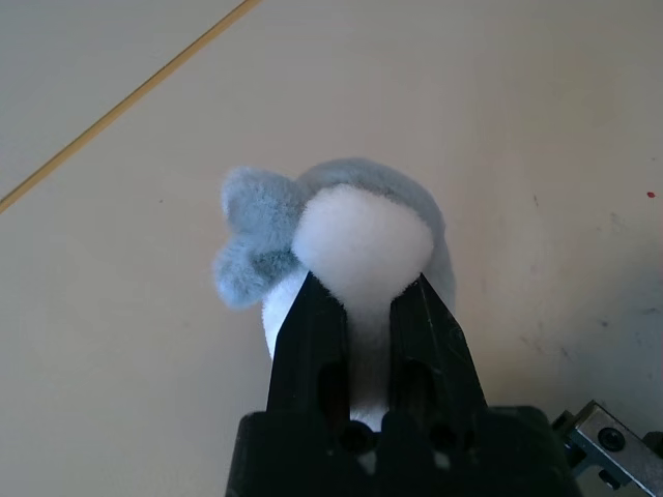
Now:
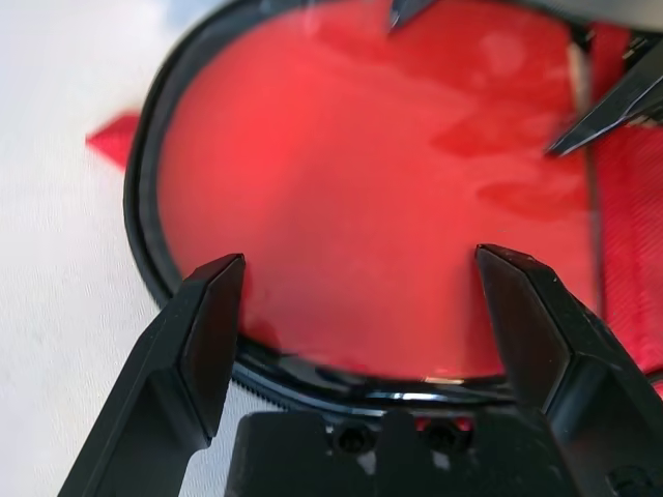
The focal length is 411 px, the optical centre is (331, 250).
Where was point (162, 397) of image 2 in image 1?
on the gripper
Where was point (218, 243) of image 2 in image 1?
out of view
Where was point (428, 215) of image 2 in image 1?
out of view
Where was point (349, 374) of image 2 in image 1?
out of view
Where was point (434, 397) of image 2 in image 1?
out of view
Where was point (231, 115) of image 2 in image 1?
out of view
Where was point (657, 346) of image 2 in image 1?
out of view
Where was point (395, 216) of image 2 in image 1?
out of view
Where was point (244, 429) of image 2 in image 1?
on the gripper
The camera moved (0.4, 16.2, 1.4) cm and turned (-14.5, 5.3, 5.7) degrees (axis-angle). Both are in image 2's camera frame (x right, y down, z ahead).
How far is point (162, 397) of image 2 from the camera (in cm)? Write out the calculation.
In image 1: it moves with the camera, so can't triangulate
Depth ~ 7.7 cm
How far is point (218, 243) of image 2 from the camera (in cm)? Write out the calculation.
In image 1: out of view, so can't triangulate
Depth ~ 13.2 cm
